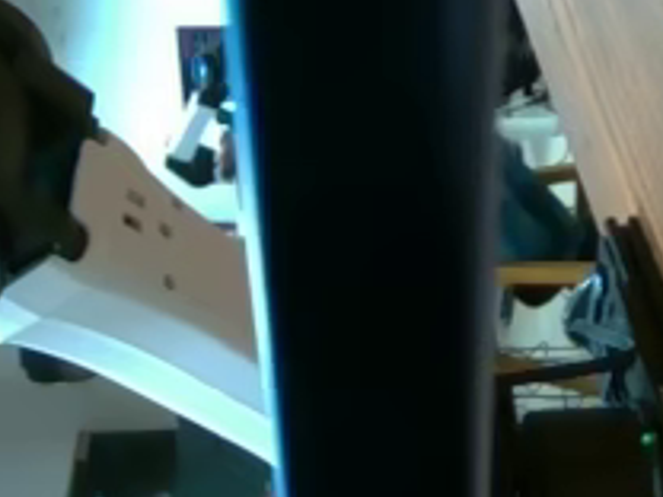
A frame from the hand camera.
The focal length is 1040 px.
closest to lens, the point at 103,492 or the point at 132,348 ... The point at 132,348
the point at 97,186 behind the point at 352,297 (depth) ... 285 mm
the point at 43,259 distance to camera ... 304 mm
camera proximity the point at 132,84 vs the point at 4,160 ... The point at 4,160
